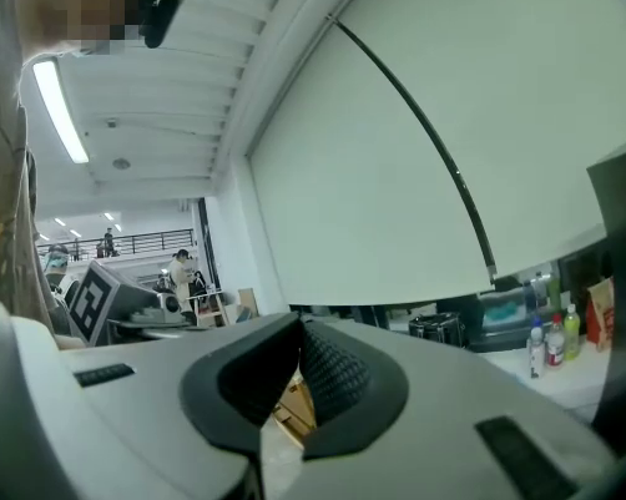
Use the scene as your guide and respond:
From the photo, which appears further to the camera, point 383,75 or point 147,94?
point 147,94

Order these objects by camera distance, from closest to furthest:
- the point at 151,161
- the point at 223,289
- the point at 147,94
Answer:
the point at 147,94 < the point at 151,161 < the point at 223,289

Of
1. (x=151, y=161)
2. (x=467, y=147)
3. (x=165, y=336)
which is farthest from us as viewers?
(x=151, y=161)

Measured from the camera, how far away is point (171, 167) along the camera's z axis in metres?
2.098

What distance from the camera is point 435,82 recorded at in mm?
528

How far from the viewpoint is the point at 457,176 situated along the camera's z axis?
613 millimetres

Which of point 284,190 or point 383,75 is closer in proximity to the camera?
point 383,75

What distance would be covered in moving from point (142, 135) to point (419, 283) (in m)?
2.834

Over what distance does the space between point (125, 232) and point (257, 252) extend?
6235mm

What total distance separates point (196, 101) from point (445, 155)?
2.158 meters

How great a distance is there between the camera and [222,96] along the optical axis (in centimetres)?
139.7

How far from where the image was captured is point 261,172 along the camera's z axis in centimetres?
183.2

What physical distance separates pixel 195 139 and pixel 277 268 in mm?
1879

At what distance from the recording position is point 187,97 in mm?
1239

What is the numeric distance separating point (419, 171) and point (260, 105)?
153.1cm

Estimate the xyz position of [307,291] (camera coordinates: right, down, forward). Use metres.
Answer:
(-0.045, 0.343, 1.571)

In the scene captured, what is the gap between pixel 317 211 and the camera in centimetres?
128.6

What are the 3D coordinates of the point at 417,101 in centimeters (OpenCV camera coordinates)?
(47.5, -62.8, 61.9)

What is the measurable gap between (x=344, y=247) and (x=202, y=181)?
2736mm

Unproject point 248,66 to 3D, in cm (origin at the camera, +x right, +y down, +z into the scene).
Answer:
(-54.9, -159.1, 112.6)

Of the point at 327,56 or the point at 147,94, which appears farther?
the point at 147,94

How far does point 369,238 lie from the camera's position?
3.302 ft

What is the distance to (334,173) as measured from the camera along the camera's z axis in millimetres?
1089
